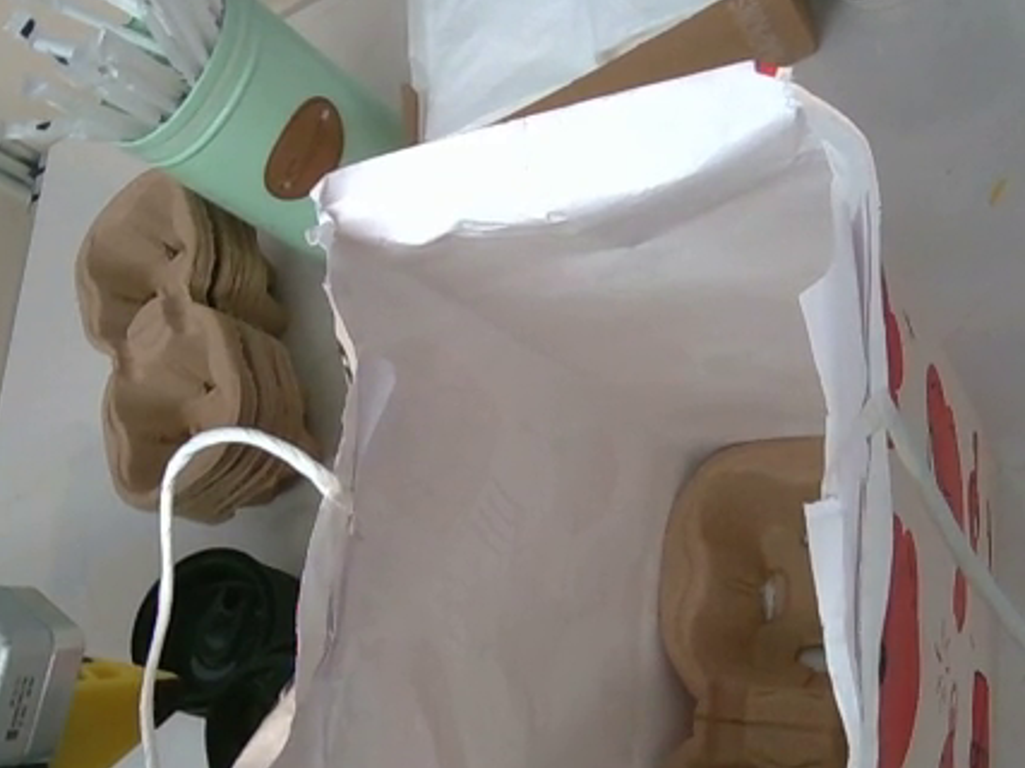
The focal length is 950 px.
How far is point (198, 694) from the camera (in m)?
0.500
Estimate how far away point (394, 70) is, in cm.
62.1
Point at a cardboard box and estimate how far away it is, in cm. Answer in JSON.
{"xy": [764, 25], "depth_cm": 42.6}
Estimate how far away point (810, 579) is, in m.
0.380
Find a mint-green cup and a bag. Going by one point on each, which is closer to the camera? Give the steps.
Mint-green cup: at (274, 116), depth: about 48.5 cm
Bag: at (598, 294), depth: about 23.7 cm
Compare the depths: 23.7 < 48.5
Closer: bag
